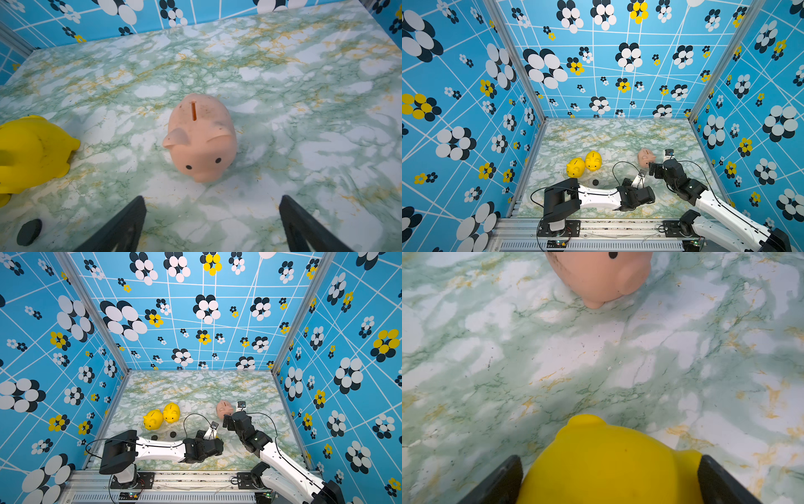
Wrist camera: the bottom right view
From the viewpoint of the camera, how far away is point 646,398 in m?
0.176

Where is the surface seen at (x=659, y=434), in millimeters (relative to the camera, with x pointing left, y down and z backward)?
(-49, 45, -168)

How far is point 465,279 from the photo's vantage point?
8.81 inches

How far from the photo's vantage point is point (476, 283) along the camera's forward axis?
222 millimetres

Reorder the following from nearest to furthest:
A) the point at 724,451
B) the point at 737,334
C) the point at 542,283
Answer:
1. the point at 724,451
2. the point at 737,334
3. the point at 542,283

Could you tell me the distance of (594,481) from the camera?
0.078 meters

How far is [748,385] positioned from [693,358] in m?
0.054

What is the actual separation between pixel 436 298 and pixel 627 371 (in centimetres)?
23.9

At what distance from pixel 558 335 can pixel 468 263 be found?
0.160m

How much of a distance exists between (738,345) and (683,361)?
60 millimetres

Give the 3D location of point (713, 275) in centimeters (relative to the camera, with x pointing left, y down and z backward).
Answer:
(-13.1, -11.4, -21.0)

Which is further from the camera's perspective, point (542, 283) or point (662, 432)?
point (542, 283)

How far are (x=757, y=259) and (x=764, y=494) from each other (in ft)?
0.778

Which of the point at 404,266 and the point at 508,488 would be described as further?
the point at 404,266

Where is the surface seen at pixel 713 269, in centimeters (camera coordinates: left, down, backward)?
(-13.2, -12.2, -21.3)

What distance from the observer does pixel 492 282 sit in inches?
8.70

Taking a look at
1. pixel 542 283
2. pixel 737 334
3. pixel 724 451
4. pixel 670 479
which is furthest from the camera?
pixel 542 283

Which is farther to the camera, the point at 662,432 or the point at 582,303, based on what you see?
the point at 582,303

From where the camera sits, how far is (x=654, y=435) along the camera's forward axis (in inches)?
6.60

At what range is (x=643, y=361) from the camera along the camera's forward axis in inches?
7.32

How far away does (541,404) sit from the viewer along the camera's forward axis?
18.0 cm

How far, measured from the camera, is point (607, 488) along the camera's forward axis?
0.251ft

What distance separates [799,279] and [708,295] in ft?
0.365
